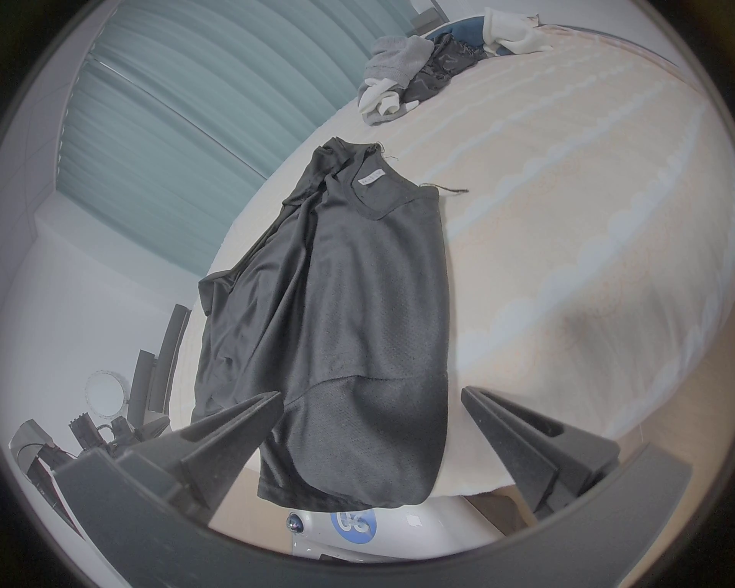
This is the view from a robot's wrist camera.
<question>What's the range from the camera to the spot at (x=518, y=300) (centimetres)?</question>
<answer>Approximately 8 cm</answer>
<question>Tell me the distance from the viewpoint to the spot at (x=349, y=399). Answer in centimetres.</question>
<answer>Approximately 11 cm</answer>
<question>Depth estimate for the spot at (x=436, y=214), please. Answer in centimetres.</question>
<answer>Approximately 13 cm</answer>
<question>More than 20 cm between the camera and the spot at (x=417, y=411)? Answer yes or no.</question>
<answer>No</answer>
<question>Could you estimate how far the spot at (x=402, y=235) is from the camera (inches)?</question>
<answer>Approximately 6 in</answer>
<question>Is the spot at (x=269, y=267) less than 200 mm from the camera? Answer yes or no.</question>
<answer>No</answer>
